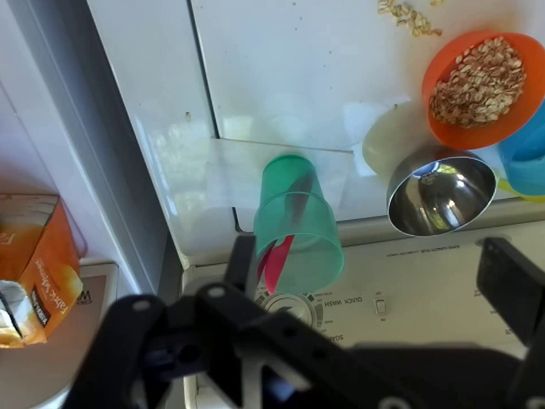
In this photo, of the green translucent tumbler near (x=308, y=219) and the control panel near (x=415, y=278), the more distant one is the control panel.
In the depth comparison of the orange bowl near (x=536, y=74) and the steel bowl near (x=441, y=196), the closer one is the orange bowl.
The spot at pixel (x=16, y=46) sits 38.8 centimeters from the camera.
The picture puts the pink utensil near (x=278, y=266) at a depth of 41.6 centimeters.
